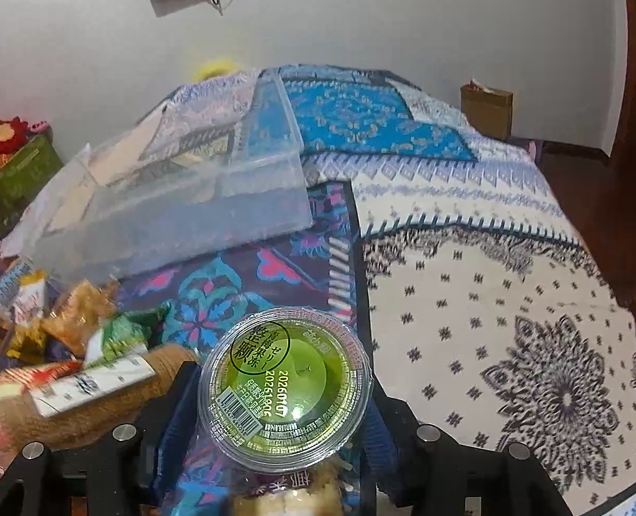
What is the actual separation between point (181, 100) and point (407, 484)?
1.970 ft

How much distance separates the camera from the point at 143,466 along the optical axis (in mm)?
56

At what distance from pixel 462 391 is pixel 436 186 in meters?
0.183

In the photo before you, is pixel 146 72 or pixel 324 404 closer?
pixel 324 404

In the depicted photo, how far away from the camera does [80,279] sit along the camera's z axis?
0.233m

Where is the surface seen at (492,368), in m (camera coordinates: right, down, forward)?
(0.088, 0.051, 0.138)

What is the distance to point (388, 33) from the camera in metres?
1.067

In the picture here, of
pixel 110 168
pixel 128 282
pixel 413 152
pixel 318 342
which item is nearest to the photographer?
pixel 318 342

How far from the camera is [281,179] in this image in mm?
205

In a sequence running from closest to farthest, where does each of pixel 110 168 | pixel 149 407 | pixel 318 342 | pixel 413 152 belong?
pixel 149 407 → pixel 318 342 → pixel 413 152 → pixel 110 168

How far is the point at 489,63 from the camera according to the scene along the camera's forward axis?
1.114 m

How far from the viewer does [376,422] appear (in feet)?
0.277

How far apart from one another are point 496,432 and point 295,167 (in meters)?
0.185

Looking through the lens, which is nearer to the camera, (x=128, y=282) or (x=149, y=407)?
(x=149, y=407)

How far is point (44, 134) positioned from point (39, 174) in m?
0.243

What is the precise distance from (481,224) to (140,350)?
0.242m

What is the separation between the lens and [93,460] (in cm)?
5.0

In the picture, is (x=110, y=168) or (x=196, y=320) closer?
(x=196, y=320)

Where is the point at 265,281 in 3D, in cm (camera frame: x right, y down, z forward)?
(-3.5, 1.5, 21.2)

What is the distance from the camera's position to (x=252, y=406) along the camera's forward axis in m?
0.091

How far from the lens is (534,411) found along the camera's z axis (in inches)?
4.61

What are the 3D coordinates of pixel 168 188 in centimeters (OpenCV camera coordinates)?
(-9.5, -4.8, 19.2)

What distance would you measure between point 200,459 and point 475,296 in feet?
0.559
